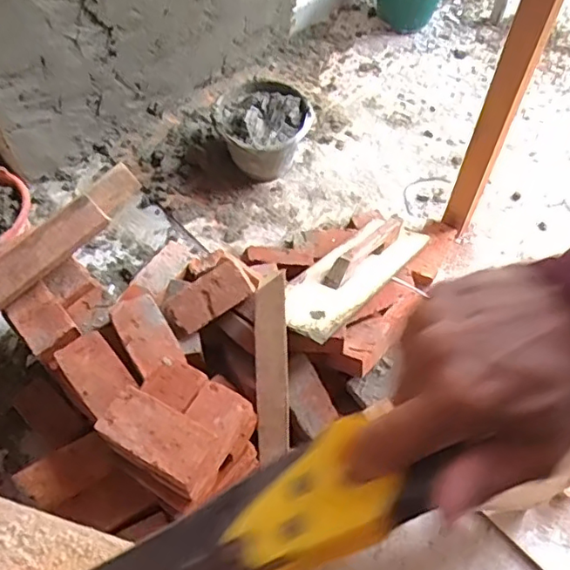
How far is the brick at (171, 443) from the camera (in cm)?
83.9
